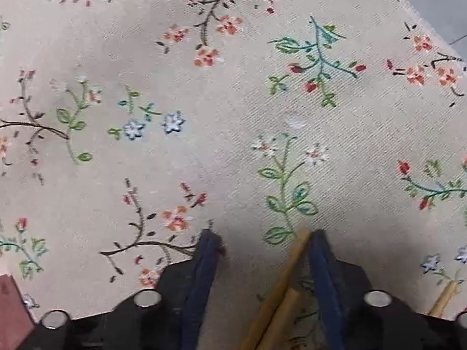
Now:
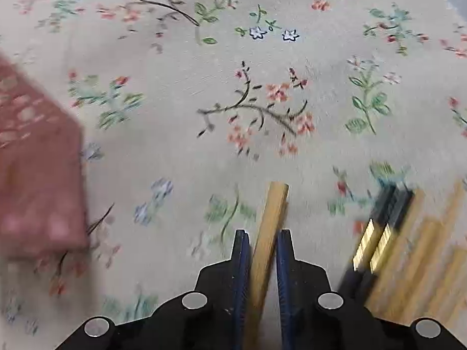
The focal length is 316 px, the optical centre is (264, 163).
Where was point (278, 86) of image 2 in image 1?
[174, 211]
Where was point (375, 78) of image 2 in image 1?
[294, 160]
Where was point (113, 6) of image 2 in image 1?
out of view
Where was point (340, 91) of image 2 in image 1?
[250, 194]
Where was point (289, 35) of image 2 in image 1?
[172, 122]
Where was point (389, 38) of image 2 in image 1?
[307, 86]
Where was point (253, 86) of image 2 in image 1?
[146, 215]
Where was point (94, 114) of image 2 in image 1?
[16, 263]
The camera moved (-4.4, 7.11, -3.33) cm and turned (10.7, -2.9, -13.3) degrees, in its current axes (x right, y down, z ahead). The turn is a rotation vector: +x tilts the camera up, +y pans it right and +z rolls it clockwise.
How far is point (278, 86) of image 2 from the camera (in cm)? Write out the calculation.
Match in image 1: (174, 211)
Lens distortion: small
Corrected for the turn = (174, 211) rotated by (-10.7, 2.9, 13.3) degrees = (172, 251)
Parallax in y = 251 - 86 = 165 px
Pixels from centre = 251 - 163 = 88 px
Depth = (focal length · move down - pixels from centre · move ahead) / parallax = (316 · 7.11 - 88 · (-3.33)) / 165 = (2246.76 - (-293.04)) / 165 = 2539.8 / 165 = 15.4 cm
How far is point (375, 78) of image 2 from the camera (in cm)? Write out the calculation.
Match in image 1: (294, 160)
Lens distortion: too large to triangulate
Depth ≈ 15.7 cm
